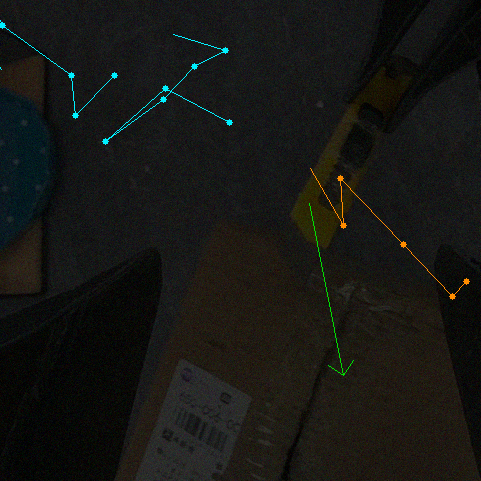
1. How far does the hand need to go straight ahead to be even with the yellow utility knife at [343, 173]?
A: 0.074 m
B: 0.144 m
A
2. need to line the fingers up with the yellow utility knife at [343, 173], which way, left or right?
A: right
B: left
A
